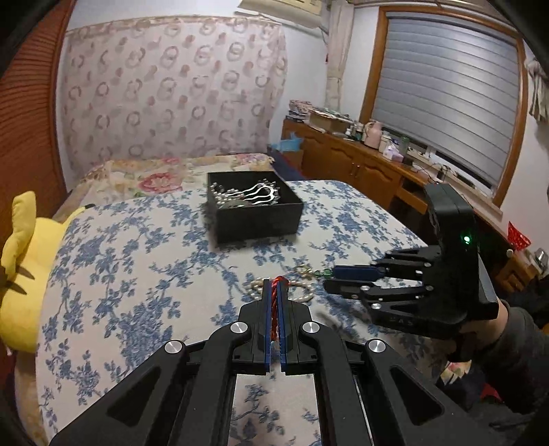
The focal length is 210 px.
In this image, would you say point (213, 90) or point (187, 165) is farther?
point (213, 90)

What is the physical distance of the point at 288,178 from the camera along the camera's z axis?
1265 mm

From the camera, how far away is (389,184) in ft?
4.18

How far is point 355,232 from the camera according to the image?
1.232ft

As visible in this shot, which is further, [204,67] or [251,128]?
[251,128]

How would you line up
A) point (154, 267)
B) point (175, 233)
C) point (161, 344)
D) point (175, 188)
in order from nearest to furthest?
point (161, 344), point (154, 267), point (175, 233), point (175, 188)

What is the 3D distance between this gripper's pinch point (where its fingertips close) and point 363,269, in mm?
123

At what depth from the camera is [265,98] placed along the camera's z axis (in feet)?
6.21

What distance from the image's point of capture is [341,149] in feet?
5.23

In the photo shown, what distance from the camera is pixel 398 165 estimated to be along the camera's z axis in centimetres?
125.6

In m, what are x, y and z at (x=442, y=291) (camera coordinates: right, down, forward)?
(0.141, 0.048, 0.130)

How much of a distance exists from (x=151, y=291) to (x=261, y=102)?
2.23 meters

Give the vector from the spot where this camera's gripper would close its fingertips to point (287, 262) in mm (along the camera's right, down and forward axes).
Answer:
(18, 5, 155)

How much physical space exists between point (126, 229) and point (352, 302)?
0.35 m

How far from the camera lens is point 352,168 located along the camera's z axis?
1532 millimetres

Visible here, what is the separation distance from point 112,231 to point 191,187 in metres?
0.79

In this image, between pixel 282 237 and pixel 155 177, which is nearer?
pixel 282 237

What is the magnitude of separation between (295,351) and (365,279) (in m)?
0.16

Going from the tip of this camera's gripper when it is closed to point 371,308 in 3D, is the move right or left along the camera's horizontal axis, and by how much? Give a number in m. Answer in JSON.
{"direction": "right", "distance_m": 0.080}

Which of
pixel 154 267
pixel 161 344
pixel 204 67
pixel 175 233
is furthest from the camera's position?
pixel 204 67

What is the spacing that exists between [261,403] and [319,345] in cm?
12.8

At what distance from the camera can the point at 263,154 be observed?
1.54 metres

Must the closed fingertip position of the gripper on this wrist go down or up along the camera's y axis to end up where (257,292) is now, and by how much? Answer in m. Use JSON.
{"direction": "down", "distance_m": 0.034}

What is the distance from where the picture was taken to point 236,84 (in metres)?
1.69

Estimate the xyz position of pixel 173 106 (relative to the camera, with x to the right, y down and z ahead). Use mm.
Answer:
(-952, -1193, 1559)

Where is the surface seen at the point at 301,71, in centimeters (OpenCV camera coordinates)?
(30.1, -181.9, 185.6)

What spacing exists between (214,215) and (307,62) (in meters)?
2.48
